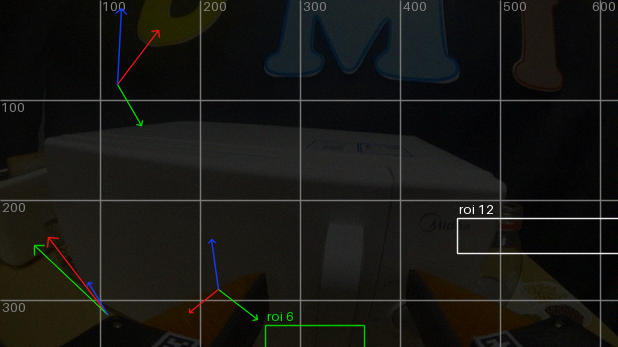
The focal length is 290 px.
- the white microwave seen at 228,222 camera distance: 15.8 cm
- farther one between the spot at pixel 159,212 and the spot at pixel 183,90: the spot at pixel 183,90
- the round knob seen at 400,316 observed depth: 15.8 cm
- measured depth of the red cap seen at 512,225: 16.1 cm
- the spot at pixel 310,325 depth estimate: 17.7 cm
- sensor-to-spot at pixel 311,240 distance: 15.3 cm
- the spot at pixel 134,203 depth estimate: 16.8 cm
